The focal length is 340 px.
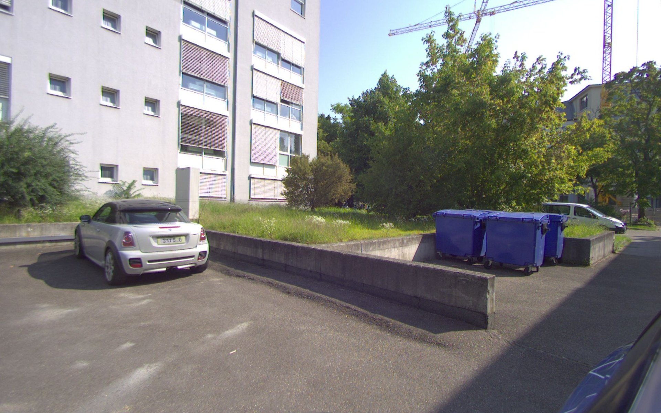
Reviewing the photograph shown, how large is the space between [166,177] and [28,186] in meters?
7.70

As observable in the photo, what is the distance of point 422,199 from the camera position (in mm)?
15105

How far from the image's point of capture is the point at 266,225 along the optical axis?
316 inches

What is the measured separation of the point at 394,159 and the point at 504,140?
4169 mm

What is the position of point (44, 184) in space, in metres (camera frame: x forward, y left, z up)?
(8.40, 6.93, 0.42)

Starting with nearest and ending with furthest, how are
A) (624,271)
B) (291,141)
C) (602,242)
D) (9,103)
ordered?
(624,271) → (602,242) → (9,103) → (291,141)

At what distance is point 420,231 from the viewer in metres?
9.94

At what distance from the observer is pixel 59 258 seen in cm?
726

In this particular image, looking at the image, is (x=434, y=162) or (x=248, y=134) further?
(x=248, y=134)

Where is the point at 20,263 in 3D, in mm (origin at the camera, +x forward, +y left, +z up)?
(6718, 6005, -1157)

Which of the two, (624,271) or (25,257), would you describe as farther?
(624,271)

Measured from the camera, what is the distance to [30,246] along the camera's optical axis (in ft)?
26.5

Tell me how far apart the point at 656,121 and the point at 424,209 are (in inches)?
1273

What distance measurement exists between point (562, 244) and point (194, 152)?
16.0m

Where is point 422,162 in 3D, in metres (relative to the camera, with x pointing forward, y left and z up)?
(13.72, -3.89, 1.56)

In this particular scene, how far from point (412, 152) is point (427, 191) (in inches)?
62.5

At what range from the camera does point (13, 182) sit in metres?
8.10

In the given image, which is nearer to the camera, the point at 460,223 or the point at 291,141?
the point at 460,223

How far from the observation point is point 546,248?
774 cm

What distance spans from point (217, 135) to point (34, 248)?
1171cm

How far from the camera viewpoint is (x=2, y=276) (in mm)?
5992

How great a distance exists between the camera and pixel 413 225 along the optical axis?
37.0 feet

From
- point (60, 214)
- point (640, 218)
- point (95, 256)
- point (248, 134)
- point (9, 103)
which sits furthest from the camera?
point (640, 218)
